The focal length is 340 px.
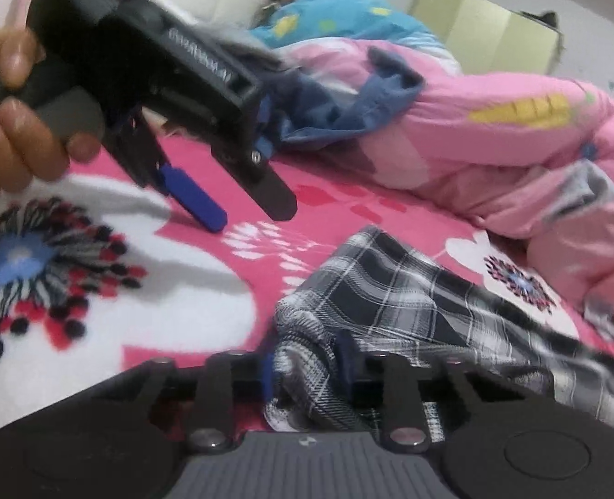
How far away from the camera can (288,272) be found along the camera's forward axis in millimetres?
234

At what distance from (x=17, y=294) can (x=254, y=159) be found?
0.142 metres

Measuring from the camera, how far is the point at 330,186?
0.478 metres

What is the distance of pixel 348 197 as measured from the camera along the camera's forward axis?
0.464m

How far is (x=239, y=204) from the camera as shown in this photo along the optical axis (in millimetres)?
308

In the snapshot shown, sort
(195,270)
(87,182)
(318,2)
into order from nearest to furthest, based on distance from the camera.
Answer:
(195,270) < (87,182) < (318,2)

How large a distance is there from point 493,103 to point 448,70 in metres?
0.465

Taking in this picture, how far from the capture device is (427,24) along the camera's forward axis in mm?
1855

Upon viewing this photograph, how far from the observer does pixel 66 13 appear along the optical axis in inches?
3.92

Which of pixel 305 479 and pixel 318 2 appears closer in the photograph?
pixel 305 479

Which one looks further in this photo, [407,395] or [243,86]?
[243,86]

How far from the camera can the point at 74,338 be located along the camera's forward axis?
0.117 m

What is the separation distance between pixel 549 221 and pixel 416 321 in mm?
428

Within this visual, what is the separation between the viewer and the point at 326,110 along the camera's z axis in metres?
0.489

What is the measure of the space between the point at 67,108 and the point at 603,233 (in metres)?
0.640

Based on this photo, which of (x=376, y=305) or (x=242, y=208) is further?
(x=242, y=208)

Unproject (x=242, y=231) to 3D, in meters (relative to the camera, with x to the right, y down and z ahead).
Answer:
(-0.050, -0.014, 0.263)

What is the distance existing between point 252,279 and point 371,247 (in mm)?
113

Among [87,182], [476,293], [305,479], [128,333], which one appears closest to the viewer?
[305,479]

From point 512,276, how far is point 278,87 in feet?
1.429

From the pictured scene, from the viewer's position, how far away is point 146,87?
13.6 centimetres

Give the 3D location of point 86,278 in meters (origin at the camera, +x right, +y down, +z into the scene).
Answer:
(-0.112, 0.014, 0.148)

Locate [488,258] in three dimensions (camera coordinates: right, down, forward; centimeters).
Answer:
(26.8, 1.2, 45.9)
